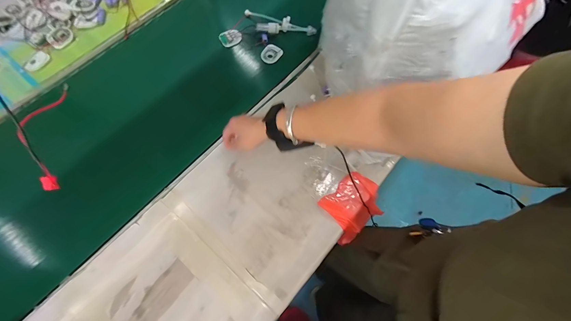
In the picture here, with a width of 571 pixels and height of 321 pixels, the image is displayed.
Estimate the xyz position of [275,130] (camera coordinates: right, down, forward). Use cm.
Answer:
(-1.5, -4.7, 40.6)

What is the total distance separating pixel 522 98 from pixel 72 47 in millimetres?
890

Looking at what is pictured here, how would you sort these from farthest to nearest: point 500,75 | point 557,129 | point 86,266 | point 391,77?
point 86,266
point 391,77
point 500,75
point 557,129

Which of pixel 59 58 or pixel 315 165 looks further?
pixel 59 58

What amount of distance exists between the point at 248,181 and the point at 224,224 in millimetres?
104

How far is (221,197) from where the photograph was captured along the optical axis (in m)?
0.566

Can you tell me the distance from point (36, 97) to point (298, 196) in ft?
2.209

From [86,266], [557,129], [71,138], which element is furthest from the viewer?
[71,138]

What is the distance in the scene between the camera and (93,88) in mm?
641

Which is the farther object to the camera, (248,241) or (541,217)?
(248,241)

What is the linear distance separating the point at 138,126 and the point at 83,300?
409 mm

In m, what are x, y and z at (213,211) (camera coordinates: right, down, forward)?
(-0.155, 0.109, 0.555)

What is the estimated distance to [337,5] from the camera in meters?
0.381

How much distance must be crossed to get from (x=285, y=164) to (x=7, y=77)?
2.305 feet

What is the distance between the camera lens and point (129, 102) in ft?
2.241

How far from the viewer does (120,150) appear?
0.661 meters

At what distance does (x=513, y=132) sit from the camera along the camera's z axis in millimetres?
173

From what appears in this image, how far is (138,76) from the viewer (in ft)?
2.277

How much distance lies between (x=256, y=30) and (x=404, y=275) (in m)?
0.676

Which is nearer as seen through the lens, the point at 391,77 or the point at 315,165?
the point at 391,77

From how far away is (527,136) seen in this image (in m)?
0.167

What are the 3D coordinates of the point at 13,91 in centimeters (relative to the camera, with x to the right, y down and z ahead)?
(-64.6, -16.4, 61.2)

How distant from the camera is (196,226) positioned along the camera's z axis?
0.541 m
